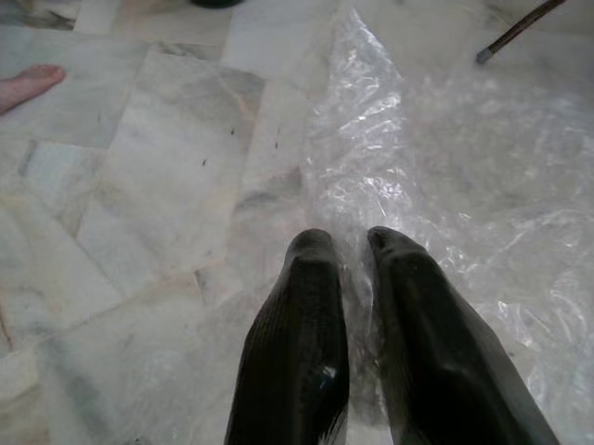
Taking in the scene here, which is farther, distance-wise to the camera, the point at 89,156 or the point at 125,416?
the point at 89,156

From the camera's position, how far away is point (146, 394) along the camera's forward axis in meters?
0.696

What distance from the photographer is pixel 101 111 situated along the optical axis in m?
0.909

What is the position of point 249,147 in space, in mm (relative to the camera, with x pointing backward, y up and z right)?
(-845, 156, -101)

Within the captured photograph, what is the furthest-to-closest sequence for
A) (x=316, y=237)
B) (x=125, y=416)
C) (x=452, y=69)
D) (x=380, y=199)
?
(x=452, y=69) > (x=125, y=416) > (x=380, y=199) > (x=316, y=237)

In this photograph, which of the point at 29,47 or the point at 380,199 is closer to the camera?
the point at 380,199

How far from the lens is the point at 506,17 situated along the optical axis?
0.894 metres

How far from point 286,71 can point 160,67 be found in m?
0.319

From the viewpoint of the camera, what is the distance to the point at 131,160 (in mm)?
864

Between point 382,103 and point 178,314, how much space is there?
0.692m

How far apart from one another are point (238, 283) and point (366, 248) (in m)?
0.680

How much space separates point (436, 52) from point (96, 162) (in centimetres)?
83.7

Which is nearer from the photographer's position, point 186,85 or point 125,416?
point 125,416

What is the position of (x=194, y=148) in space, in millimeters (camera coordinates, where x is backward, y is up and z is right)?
(-857, 156, -228)

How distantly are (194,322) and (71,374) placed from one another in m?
0.255

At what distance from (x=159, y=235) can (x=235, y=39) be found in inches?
20.56

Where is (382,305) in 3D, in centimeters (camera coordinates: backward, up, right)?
(-7.0, -1.7, 1.7)

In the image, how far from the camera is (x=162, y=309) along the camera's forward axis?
74.1cm

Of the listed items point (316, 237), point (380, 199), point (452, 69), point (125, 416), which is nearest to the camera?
point (316, 237)

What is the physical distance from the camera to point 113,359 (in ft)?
2.363

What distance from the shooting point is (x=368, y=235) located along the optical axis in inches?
3.68

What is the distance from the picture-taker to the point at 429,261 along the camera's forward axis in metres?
0.070

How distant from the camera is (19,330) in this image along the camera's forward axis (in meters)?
0.760
